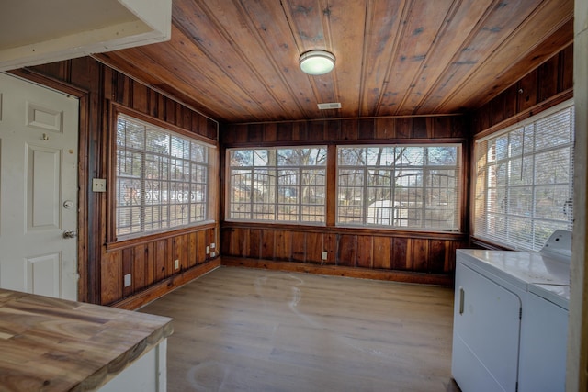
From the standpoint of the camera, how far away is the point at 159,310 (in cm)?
273

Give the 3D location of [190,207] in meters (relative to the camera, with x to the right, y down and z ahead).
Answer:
(-1.53, 0.18, 3.75)

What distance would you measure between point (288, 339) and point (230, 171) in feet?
9.79

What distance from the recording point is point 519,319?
1.21 meters

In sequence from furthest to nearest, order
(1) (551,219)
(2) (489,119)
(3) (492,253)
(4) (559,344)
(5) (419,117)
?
(5) (419,117), (2) (489,119), (1) (551,219), (3) (492,253), (4) (559,344)

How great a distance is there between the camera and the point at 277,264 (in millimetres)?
4191

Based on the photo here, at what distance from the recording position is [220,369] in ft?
6.14

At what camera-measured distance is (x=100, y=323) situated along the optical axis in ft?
2.46

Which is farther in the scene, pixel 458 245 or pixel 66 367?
pixel 458 245

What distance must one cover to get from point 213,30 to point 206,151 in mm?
2400

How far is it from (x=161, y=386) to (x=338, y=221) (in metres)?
3.47

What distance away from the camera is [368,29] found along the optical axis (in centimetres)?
184

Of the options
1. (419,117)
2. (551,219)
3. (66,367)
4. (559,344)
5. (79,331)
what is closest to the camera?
(66,367)

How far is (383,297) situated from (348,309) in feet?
2.01

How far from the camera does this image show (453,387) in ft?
5.70

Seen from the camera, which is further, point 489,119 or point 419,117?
point 419,117

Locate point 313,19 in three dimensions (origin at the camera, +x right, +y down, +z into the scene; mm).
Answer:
(137, -1224, 1756)

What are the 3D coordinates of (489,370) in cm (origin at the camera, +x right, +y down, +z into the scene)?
(110, 98, 142)

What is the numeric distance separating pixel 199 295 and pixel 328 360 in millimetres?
1857

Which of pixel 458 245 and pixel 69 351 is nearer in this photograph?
pixel 69 351

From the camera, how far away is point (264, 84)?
279 cm

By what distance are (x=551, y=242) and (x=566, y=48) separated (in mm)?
1562

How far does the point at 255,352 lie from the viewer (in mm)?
2068
